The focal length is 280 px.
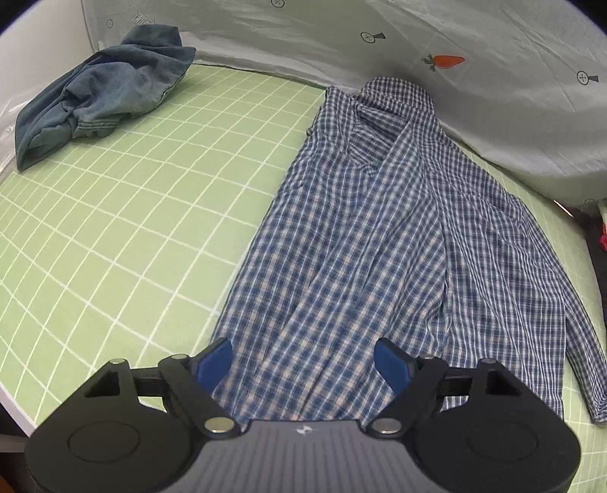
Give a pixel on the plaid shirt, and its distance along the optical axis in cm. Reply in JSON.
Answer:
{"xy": [382, 242], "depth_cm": 24.2}

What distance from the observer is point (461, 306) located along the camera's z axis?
264mm

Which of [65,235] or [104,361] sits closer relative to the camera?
[104,361]

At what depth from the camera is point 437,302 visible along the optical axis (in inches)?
9.14

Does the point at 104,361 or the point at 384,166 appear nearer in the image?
the point at 104,361

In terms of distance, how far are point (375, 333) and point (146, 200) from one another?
0.881 ft

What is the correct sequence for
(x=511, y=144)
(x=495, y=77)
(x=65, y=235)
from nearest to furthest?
(x=65, y=235) < (x=495, y=77) < (x=511, y=144)

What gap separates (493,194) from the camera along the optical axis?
364 millimetres

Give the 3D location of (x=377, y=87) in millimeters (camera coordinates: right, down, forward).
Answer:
(138, -343, 425)

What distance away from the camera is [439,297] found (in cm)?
23.3

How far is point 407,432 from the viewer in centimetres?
5.7

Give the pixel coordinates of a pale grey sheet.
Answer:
[455,38]

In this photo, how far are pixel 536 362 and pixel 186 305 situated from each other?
38.7 cm

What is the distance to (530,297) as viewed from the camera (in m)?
0.27

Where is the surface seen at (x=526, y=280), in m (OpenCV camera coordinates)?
(0.284, 0.007, 0.277)

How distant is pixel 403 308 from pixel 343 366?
80 mm

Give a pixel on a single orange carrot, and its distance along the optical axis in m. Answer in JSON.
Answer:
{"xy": [448, 61], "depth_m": 0.333}

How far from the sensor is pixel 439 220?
10.94 inches

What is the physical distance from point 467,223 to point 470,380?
0.30 m

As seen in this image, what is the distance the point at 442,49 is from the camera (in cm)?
31.7
